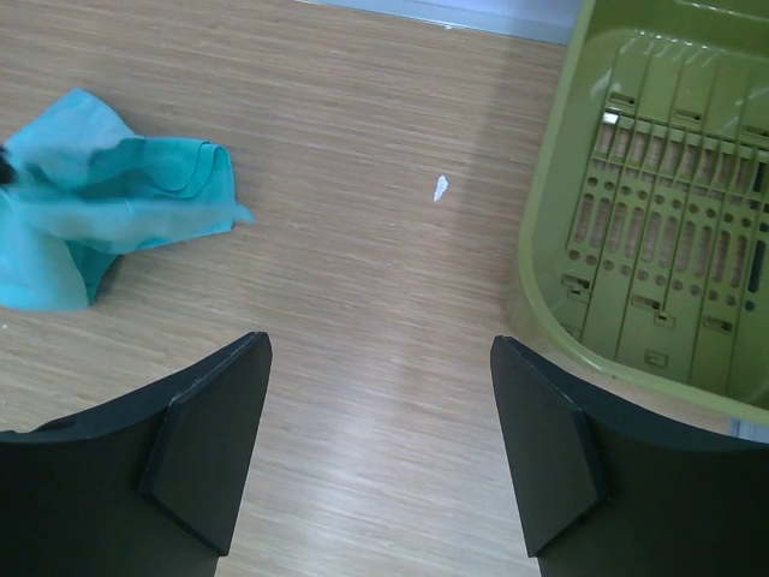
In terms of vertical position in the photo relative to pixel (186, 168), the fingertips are further down.
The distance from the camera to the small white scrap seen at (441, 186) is 0.478 m.
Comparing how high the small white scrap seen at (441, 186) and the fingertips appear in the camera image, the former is higher.
